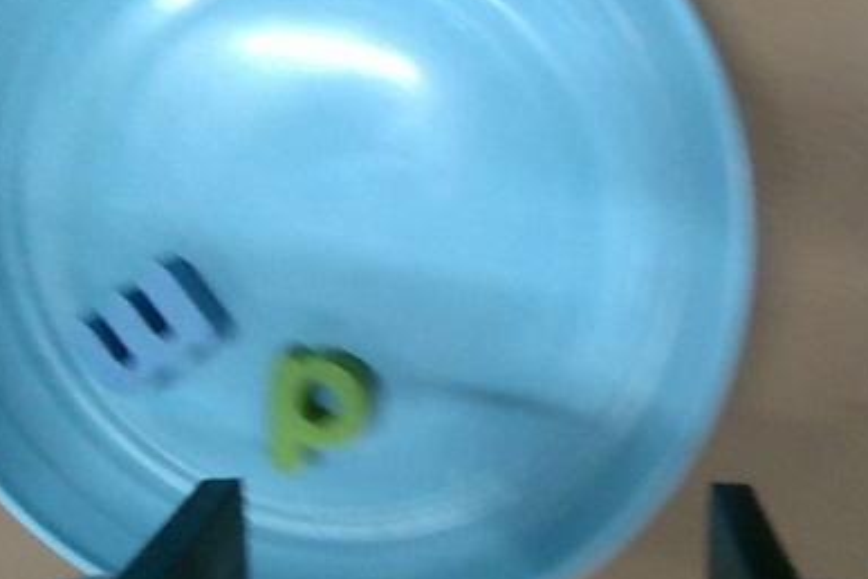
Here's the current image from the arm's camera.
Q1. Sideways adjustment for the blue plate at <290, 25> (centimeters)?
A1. left by 4.6

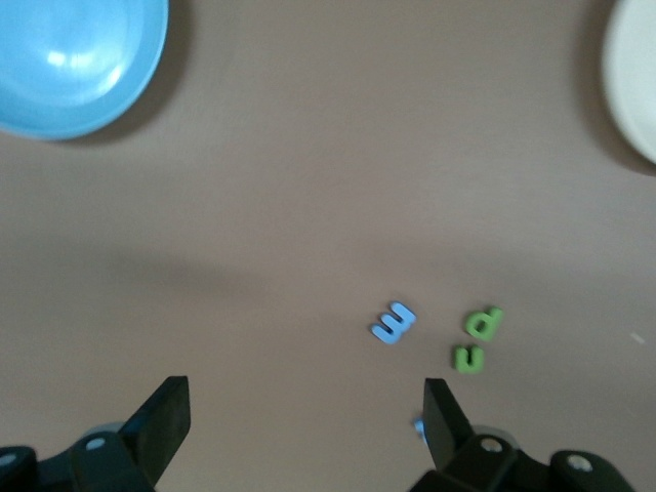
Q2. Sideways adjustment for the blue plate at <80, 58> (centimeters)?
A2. left by 19.0

